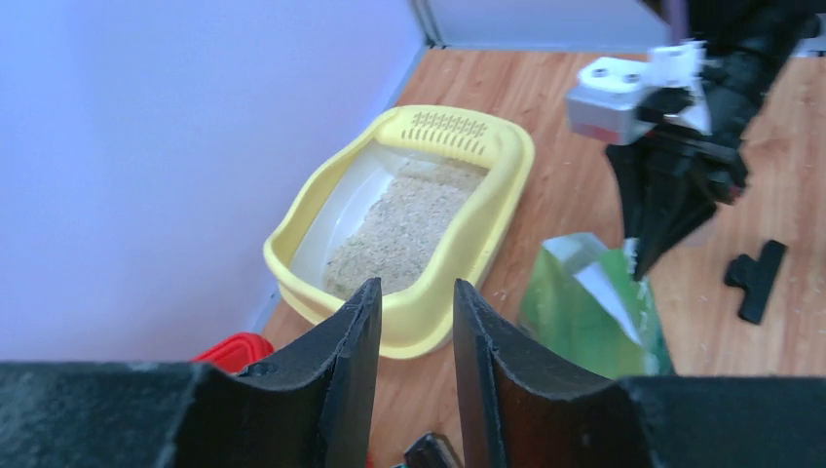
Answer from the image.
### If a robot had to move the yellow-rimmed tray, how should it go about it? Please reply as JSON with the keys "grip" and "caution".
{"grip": "hold the raised yellow rim firmly, ideally from two opposite sides", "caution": "keep it level and move slowly so the loose grey material inside doesn't spill"}

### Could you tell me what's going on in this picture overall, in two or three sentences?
A yellow-rimmed litter box with grey litter in it sits on a wood-look floor beside a pale wall. To its right, a blurry black and white robotic arm reaches down to a green bag-like container. Dark gripper fingers show at the bottom edge, with a few red and black items lying around on the floor.

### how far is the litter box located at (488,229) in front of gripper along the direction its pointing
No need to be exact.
0.25 m

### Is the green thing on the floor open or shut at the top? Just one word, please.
Open

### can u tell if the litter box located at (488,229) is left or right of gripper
Right

